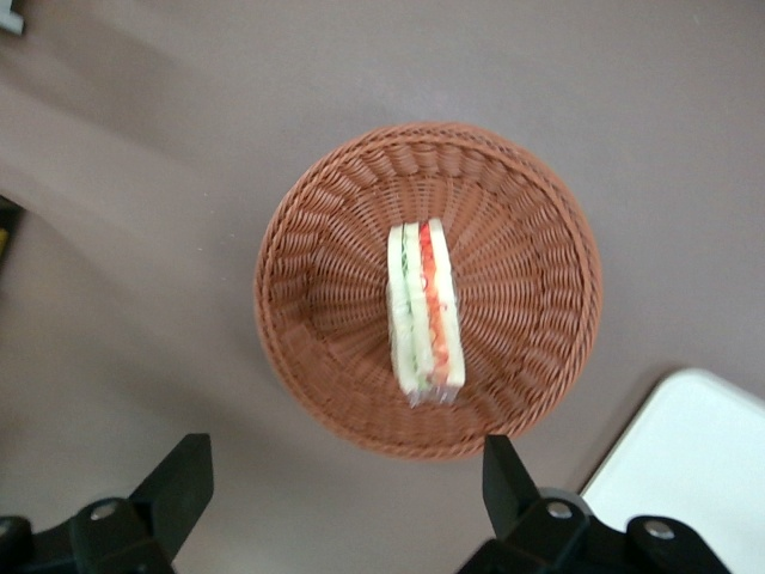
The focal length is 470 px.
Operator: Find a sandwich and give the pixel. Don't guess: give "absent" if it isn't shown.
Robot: column 426, row 313
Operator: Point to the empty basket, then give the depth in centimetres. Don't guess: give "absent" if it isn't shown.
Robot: absent
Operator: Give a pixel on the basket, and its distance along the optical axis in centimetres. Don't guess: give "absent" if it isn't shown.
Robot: column 525, row 239, 42 cm
